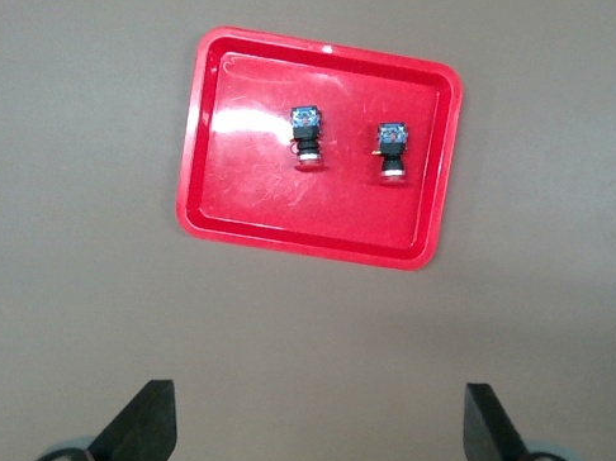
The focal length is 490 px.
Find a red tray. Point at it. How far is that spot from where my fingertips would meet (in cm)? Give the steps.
Where the fingertips would meet: pixel (320, 412), depth ≈ 16.4 cm
Red tray: pixel (243, 195), depth ≈ 64.2 cm
Forward = object depth - fingertip depth = 64.2 - 16.4 = 47.8 cm
Right of the fingertips ≈ -13.0 cm
Down from the fingertips ≈ -10.3 cm
Distance = √(forward² + right² + down²) = √(47.8² + (-13.0)² + (-10.3)²) = 50.6 cm
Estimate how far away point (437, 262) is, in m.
0.66
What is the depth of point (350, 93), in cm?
63.6
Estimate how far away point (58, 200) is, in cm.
63.2
